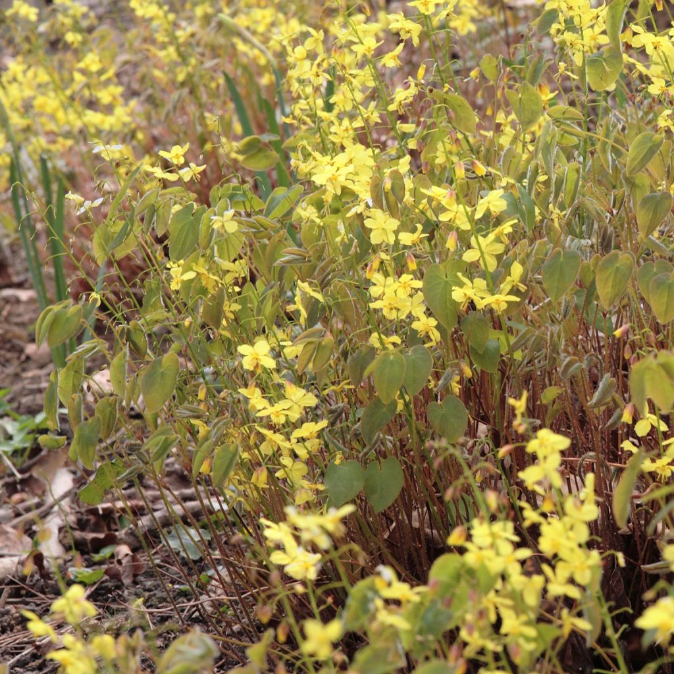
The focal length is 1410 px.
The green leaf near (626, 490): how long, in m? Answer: 0.035m end to end.
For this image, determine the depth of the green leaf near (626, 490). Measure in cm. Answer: About 63.3cm.
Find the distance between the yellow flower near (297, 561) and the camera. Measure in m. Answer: Depth: 0.635m.
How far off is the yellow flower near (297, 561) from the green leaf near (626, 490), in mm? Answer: roughly 151mm
